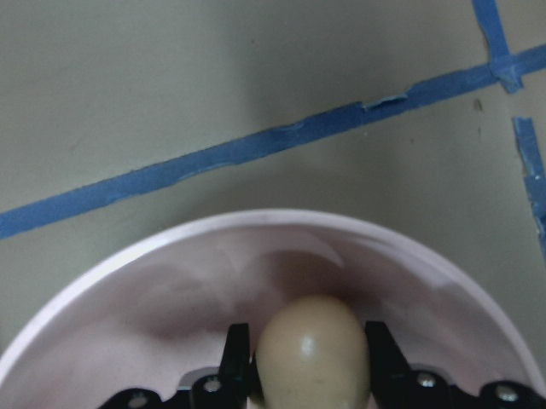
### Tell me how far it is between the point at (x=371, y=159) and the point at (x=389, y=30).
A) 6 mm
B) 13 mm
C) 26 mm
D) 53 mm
D

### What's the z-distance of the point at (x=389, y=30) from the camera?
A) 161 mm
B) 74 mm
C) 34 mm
A

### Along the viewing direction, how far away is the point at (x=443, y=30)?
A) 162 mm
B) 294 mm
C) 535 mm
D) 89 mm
A

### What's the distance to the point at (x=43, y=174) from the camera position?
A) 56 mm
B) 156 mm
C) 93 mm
B

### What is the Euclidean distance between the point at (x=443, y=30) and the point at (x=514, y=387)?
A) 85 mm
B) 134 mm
B

